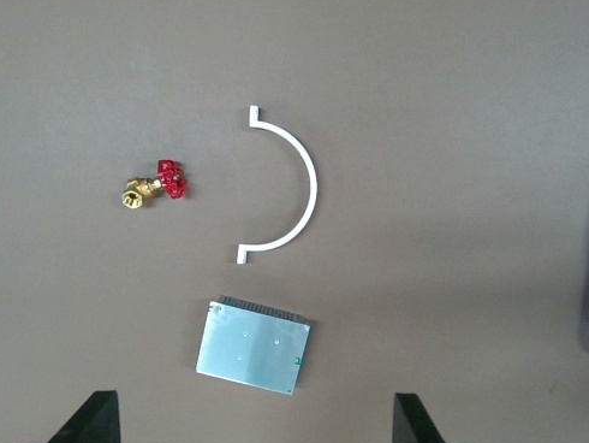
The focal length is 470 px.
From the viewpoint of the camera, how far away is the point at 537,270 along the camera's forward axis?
0.611 m

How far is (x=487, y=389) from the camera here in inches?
24.77

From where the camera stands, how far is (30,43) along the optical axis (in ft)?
1.938

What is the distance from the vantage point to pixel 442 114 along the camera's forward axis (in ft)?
1.942

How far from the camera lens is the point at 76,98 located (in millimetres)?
597

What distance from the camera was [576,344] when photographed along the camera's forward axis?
62.1 cm

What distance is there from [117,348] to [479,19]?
2.079ft

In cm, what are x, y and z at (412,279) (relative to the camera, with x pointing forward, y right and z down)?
(61.5, 15.6, 7.7)

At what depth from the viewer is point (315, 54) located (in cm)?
58.7

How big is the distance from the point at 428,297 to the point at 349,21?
366mm

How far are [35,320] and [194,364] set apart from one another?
229 millimetres

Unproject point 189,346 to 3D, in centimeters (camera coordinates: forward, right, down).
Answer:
(63.1, -14.5, 17.1)

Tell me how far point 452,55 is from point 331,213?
244 mm

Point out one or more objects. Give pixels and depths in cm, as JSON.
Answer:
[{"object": "grey metal box", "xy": [253, 361], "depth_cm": 59.2}]

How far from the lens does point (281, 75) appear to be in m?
0.590
